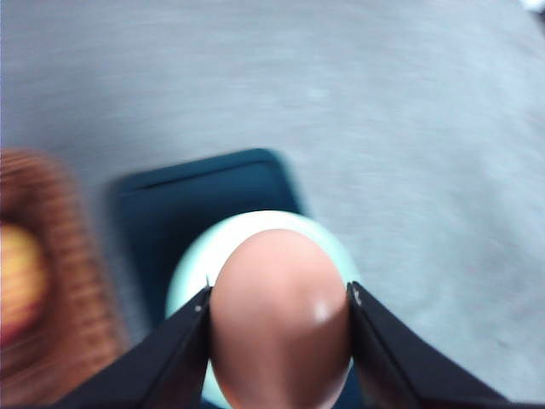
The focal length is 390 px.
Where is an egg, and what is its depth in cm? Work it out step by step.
Location: (281, 331)
Edge pixels: (210, 319), (348, 319)
Apparent span = 348 − 210 = 138 px
Actual span ≈ 3.8 cm
Depth = focal length × actual span ÷ apparent span = 390 × 3.8 ÷ 138 = 10.7 cm
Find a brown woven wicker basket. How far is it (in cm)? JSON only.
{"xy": [78, 336], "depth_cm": 22.0}
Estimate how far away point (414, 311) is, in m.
0.393
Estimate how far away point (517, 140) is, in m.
0.575
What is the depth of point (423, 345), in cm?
8.8
